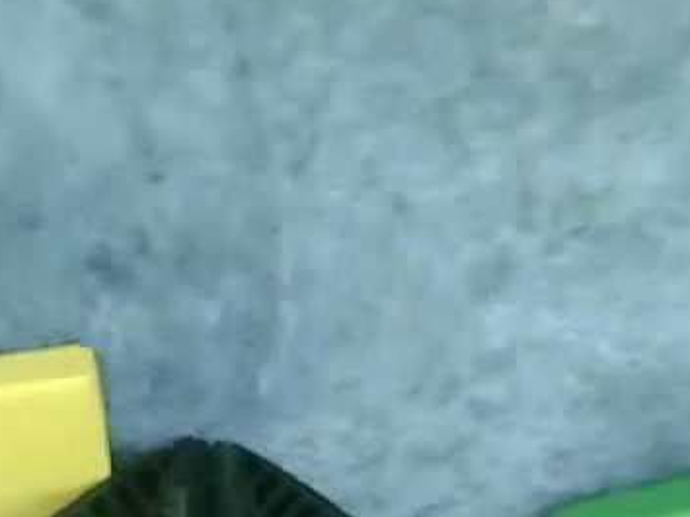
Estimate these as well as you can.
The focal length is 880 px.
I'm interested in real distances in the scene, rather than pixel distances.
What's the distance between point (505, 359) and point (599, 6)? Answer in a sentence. The distance is about 1.7 inches.
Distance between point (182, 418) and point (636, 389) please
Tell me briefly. Looks like 2.3 inches.
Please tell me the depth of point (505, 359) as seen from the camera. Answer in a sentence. The camera is 4.4 inches from point (505, 359).
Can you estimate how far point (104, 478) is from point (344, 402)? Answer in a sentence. It comes to 1.2 inches.
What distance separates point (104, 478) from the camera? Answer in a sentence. It's 4.1 inches away.
